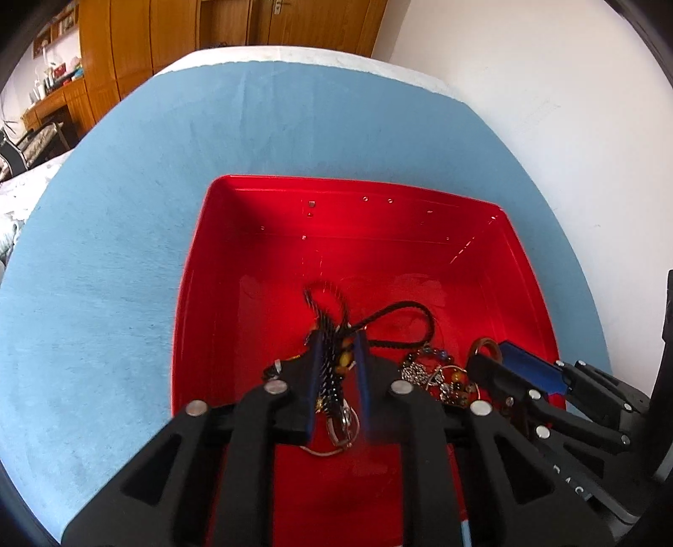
Could you estimate how far the surface at x=236, y=151 is from the camera, in centimeters? Round it. Number only. 25
Where along the depth axis is the surface at x=279, y=144, counting from the camera, in centimeters? Round it. Number only. 27
Looking at this photo, what's the depth of the surface at x=425, y=251, in centimeters? Round it. Number only. 22
